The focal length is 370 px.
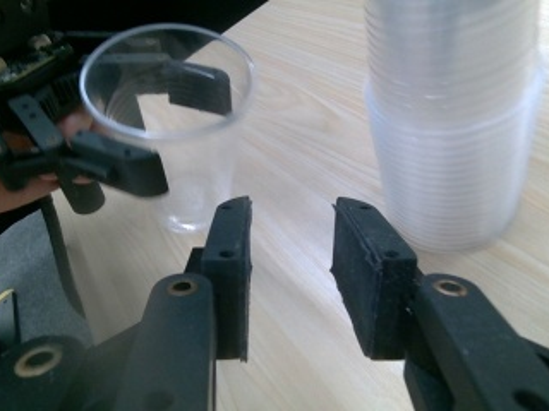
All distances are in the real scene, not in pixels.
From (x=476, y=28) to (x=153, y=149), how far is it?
0.122m

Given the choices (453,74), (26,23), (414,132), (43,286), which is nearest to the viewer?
(453,74)

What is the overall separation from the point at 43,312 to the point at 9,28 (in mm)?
1321

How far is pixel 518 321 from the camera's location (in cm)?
18.1

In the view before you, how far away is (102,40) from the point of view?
203mm

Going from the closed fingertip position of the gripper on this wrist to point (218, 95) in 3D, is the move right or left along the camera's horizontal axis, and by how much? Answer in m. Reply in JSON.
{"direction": "left", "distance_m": 0.033}

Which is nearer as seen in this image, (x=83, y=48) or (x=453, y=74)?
(x=453, y=74)

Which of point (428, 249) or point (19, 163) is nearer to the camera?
point (19, 163)

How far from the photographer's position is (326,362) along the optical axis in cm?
19.8

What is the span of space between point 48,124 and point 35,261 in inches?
60.85

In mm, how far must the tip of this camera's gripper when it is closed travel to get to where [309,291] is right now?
125

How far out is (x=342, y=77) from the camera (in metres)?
0.353

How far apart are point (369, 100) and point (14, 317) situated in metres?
1.516

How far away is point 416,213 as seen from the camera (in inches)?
7.90

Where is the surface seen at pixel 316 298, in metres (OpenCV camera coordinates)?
(0.025, 0.056, 0.223)

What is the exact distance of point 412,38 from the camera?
0.134 metres

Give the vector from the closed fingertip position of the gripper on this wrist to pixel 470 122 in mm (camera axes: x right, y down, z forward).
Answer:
(70, -38, 32)

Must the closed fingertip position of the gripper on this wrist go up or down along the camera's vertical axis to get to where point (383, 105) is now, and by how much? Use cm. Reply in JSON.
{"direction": "up", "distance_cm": 5.0}

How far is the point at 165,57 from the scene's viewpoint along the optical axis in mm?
182

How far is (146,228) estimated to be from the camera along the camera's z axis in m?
0.316

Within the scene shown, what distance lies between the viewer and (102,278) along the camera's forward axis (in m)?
0.297

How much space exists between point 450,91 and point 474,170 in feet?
0.141

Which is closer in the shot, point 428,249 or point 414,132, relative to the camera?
point 414,132

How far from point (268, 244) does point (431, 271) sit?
10.5cm

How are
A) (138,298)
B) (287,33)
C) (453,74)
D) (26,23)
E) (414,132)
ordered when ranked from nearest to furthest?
(453,74)
(414,132)
(26,23)
(138,298)
(287,33)

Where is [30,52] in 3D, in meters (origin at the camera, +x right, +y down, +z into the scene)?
(-0.127, -0.080, 0.188)

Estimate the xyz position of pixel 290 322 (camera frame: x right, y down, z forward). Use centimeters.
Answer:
(0.9, 6.9, 21.9)
